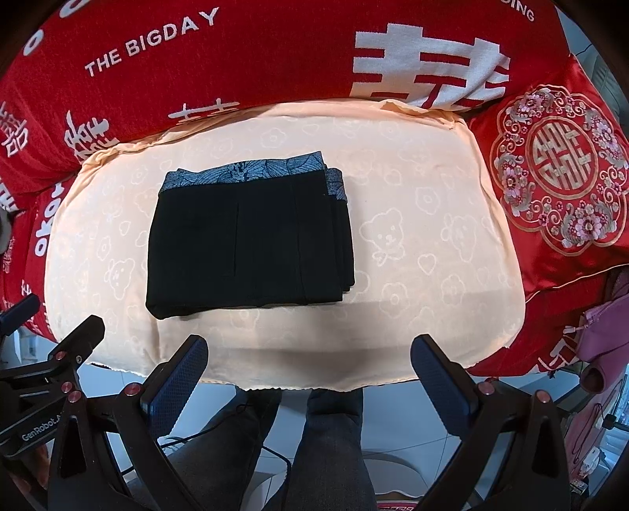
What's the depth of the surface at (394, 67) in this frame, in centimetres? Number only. 46
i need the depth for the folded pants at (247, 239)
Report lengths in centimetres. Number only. 46
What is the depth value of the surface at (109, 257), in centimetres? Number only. 53
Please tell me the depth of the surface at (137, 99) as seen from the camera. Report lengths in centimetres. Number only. 42
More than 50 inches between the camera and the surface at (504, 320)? nope
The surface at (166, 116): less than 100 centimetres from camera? yep
